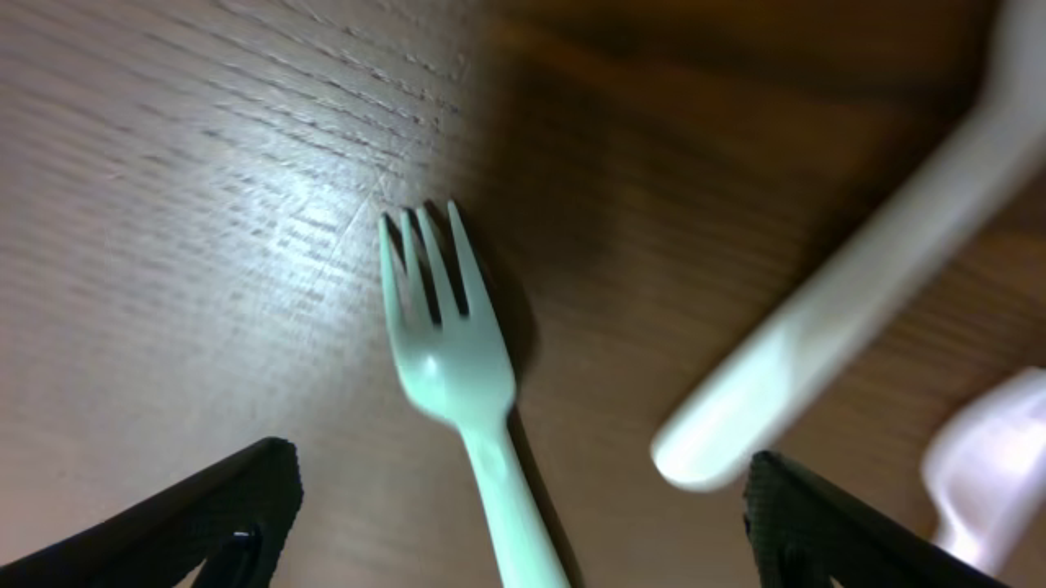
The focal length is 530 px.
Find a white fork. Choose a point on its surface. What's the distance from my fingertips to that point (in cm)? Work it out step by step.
Where the fingertips would meet: pixel (517, 486), depth ≈ 9.5 cm
White fork: pixel (448, 353), depth ≈ 11.3 cm
Ahead = object depth − fingertip depth = 11.3 − 9.5 = 1.8 cm
Right of the fingertips ≈ -1.5 cm
Down from the fingertips ≈ -2.2 cm
Total distance = √(ahead² + right² + down²) = √(1.8² + (-1.5)² + (-2.2)²) = 3.2 cm
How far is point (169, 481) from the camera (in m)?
0.158
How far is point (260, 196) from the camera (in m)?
0.110
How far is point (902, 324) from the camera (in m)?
0.115
